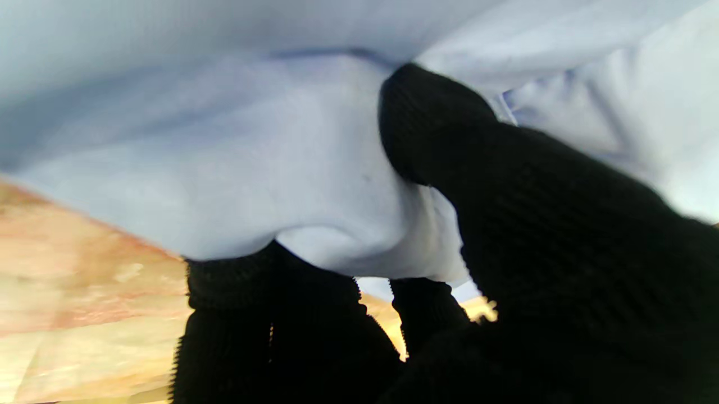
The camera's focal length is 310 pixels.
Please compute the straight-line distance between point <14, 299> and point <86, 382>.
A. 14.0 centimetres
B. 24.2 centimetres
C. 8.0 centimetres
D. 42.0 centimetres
B.
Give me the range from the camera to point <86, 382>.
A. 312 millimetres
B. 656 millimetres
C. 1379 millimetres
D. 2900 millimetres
A.
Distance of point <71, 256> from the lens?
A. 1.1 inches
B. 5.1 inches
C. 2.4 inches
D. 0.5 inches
B.
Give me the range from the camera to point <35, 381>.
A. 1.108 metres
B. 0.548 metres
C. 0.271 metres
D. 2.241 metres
C.
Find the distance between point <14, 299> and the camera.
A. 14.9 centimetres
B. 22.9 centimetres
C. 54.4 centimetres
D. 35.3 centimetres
A.
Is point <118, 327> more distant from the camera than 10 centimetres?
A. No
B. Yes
B.
